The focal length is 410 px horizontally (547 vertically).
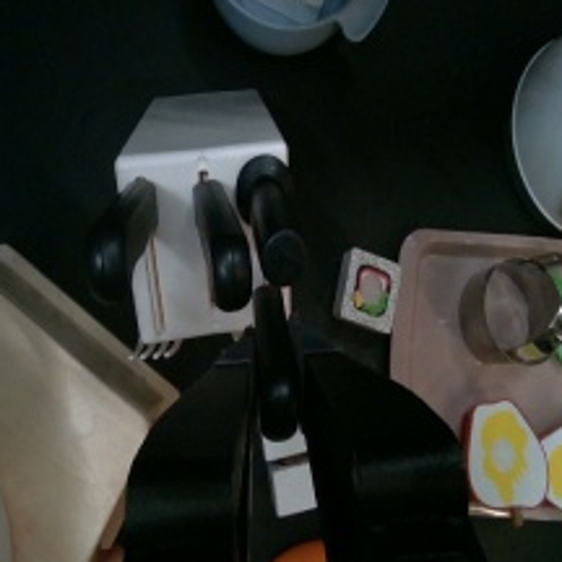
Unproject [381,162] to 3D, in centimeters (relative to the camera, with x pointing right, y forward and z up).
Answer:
(7.5, 31.1, 6.7)

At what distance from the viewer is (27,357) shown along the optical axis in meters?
0.173

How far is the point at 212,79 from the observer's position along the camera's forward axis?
0.999 feet

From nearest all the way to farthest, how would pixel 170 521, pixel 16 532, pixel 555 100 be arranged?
pixel 170 521
pixel 16 532
pixel 555 100

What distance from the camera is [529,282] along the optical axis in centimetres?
25.7

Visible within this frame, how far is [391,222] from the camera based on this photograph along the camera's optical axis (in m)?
0.308

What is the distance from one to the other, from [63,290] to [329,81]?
227mm

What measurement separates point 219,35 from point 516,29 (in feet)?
0.771

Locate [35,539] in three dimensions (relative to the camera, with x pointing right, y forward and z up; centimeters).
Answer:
(-10.4, 16.6, -8.2)

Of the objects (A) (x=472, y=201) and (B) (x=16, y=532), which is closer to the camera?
(B) (x=16, y=532)

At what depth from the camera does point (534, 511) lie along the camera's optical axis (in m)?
0.289

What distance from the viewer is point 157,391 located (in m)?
0.274

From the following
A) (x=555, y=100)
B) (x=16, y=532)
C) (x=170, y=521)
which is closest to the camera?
(x=170, y=521)

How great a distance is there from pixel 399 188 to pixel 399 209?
0.48 inches

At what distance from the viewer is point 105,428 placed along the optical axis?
0.570 ft

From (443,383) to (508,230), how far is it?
0.335 ft

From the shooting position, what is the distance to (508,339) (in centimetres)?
26.4

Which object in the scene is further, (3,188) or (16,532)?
(3,188)

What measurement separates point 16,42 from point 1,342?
0.210 metres

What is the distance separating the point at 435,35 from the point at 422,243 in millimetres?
129

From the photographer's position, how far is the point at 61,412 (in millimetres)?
172

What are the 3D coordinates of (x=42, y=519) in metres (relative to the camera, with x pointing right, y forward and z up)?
(-0.101, 0.167, -0.076)

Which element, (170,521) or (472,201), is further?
(472,201)
